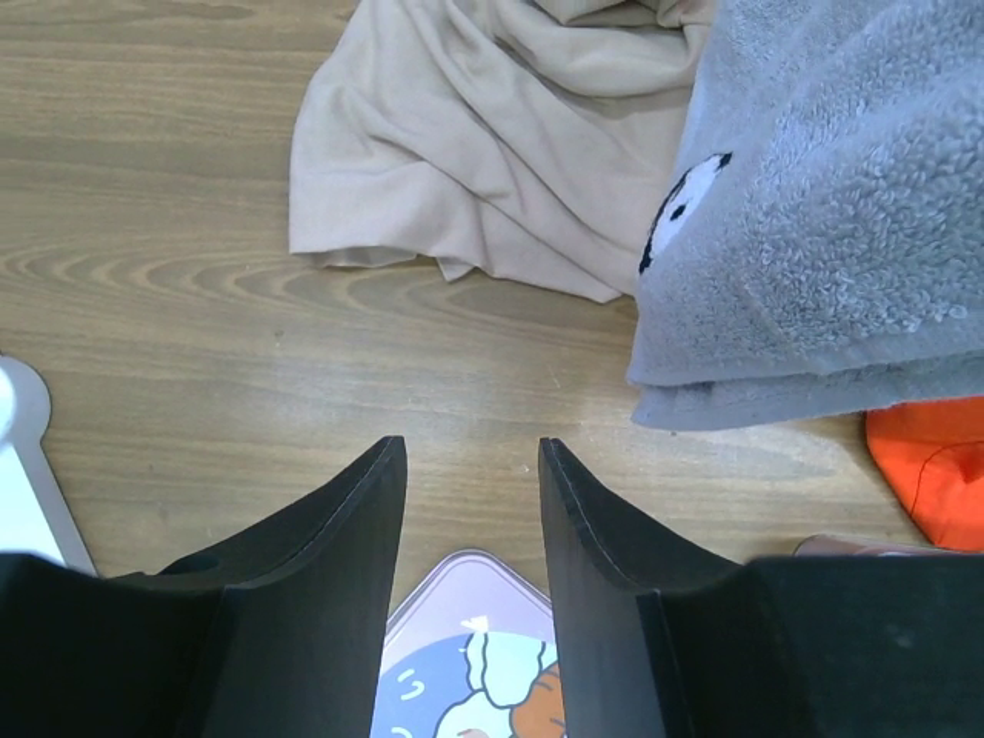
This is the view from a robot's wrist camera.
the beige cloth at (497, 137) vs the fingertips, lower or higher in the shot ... higher
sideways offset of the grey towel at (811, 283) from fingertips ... 2.4 inches to the right
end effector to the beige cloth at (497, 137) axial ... 9.0 inches
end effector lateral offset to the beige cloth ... 0.3 inches to the right
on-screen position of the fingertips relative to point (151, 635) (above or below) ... above
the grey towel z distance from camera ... 4.0 inches
